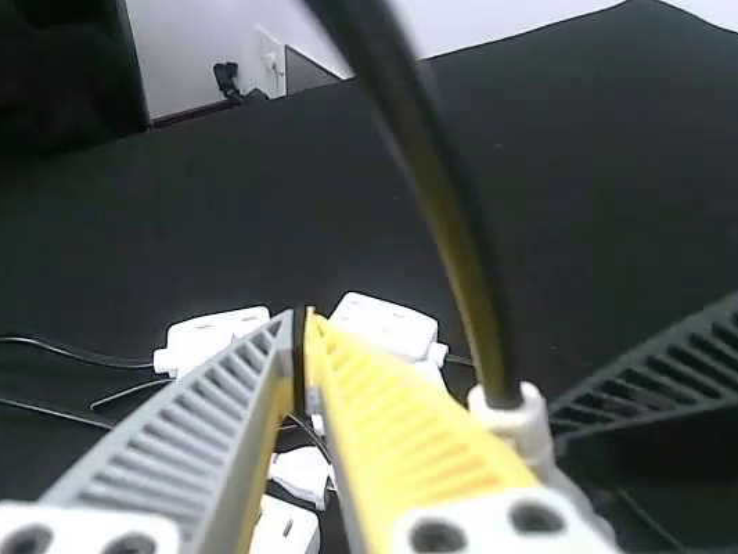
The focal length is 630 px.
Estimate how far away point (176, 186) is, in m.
0.46
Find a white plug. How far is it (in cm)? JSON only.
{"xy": [301, 470], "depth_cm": 25.8}
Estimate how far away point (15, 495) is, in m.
0.26
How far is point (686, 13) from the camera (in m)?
0.74
